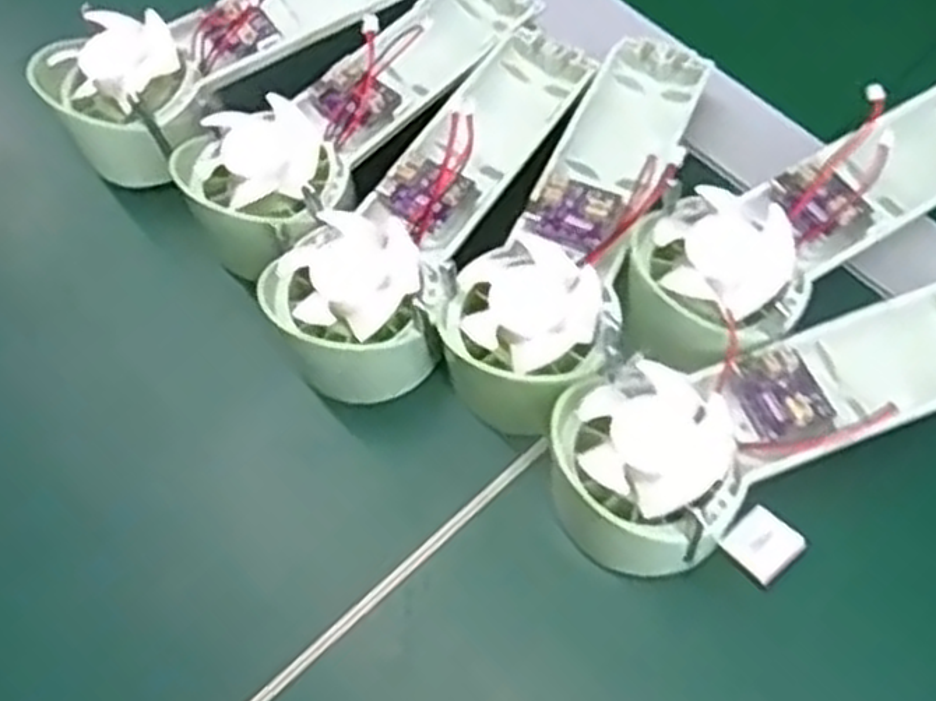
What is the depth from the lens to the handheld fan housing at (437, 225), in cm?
40.1
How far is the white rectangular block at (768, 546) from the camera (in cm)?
34.6
